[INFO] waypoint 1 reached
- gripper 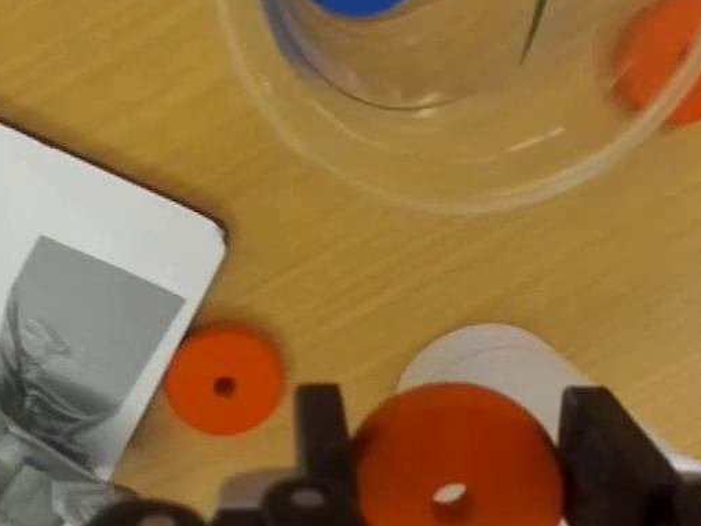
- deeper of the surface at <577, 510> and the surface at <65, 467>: The surface at <65, 467>.
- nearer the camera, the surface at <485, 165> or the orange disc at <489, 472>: The orange disc at <489, 472>.
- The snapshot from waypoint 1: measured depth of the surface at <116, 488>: 30.0 centimeters.
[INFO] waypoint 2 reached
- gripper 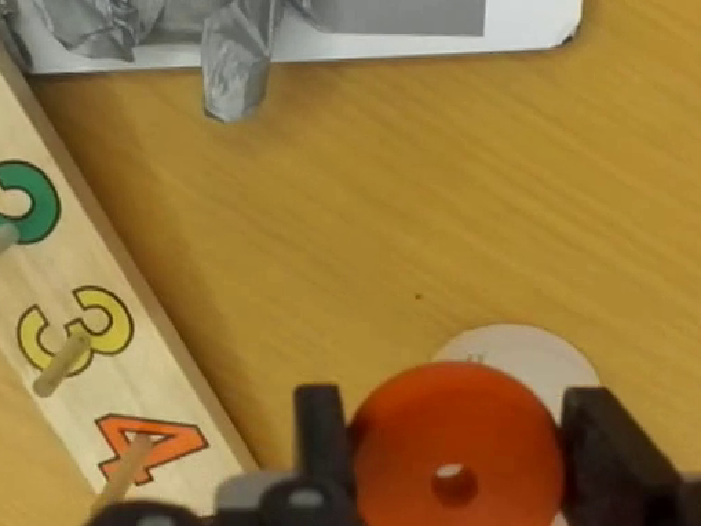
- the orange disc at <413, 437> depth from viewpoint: 15.7 centimeters.
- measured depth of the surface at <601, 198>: 30.2 centimeters.
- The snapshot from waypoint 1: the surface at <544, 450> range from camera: 16.5 centimeters.
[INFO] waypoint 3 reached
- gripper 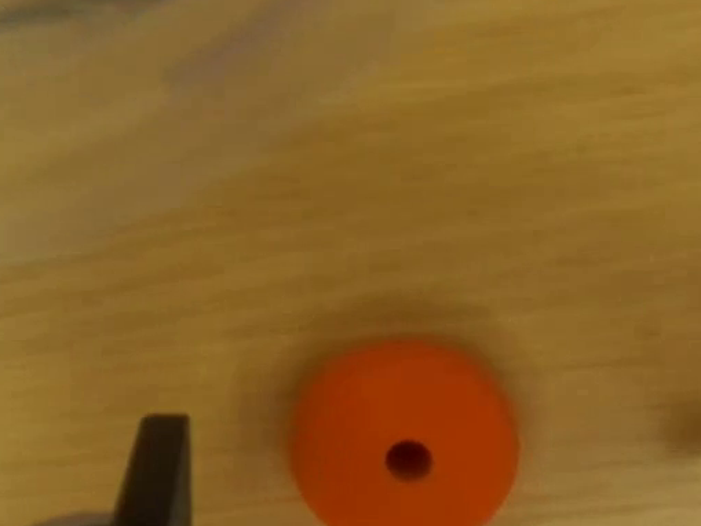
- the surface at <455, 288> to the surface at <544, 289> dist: 1.4 centimeters.
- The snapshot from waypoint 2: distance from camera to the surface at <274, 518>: 12.0 centimeters.
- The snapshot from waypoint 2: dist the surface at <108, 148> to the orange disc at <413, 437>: 19.2 centimeters.
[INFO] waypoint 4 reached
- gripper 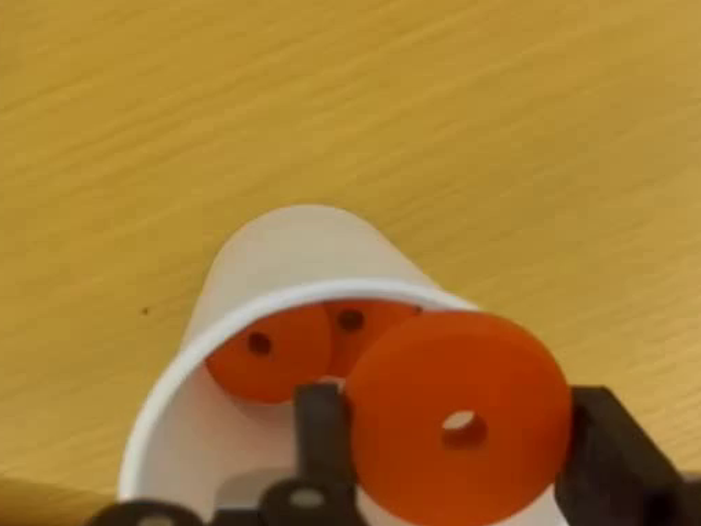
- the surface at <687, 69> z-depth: 28.5 centimeters.
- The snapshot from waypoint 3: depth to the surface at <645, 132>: 15.9 centimeters.
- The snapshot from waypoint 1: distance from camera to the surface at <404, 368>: 32.6 centimeters.
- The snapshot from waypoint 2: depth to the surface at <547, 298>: 31.3 centimeters.
